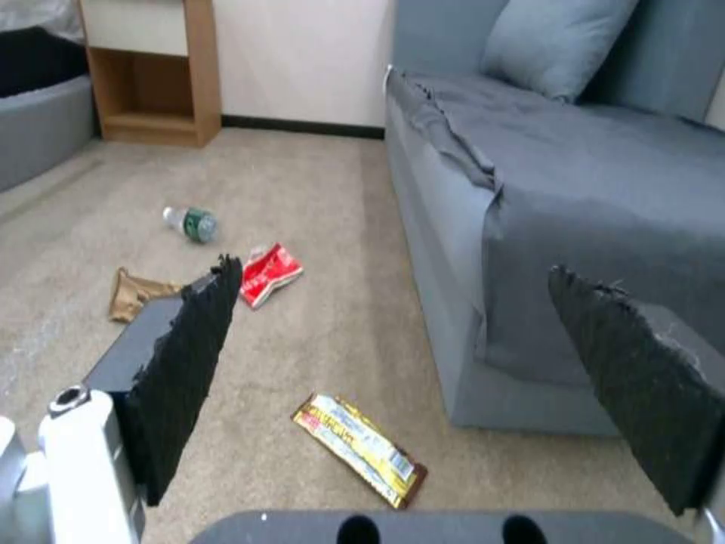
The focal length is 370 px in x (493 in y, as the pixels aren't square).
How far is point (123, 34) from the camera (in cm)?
137.9
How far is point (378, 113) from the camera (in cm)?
185.1
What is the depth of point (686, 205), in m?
0.459
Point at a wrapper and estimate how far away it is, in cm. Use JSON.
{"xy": [359, 447], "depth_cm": 55.1}
